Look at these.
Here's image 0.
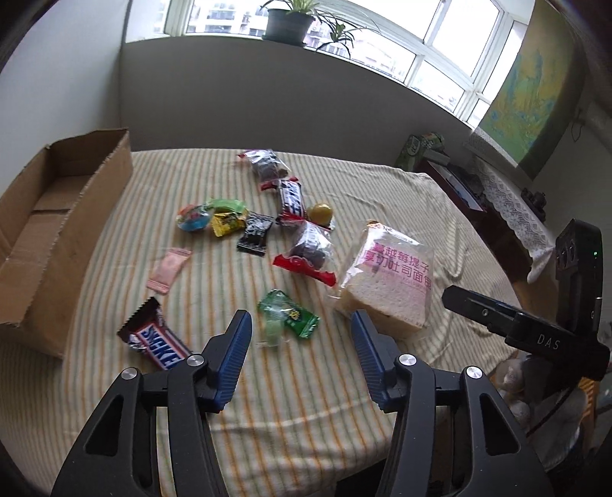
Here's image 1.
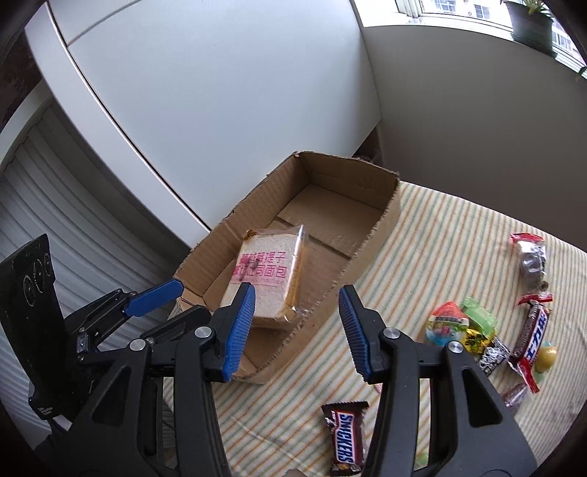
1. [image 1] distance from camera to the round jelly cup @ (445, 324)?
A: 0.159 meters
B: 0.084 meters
A
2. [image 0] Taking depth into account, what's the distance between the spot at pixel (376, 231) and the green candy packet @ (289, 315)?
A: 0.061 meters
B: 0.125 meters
B
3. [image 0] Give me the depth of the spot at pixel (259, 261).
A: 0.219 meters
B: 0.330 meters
A
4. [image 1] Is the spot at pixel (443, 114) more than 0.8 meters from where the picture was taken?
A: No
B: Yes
A
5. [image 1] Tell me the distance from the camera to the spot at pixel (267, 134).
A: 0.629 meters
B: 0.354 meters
B
